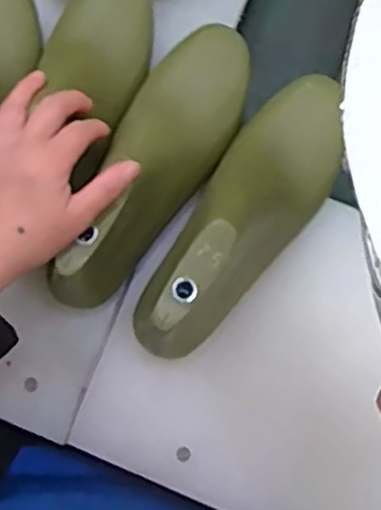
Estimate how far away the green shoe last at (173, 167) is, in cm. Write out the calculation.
Edge pixels: (236, 30), (70, 306)
True size ≈ 23.9 cm
Size in the image = √((236 − 70)² + (306 − 30)²) = 322 px
Focal length ≈ 710 px
Depth = focal length × true size / size in the image = 710 × 23.9 / 322 = 52.7 cm
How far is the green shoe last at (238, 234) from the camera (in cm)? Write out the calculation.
Edge pixels: (337, 82), (157, 355)
True size ≈ 23.6 cm
Size in the image = √((337 − 157)² + (355 − 82)²) = 327 px
Depth = focal length × true size / size in the image = 710 × 23.6 / 327 = 51.2 cm
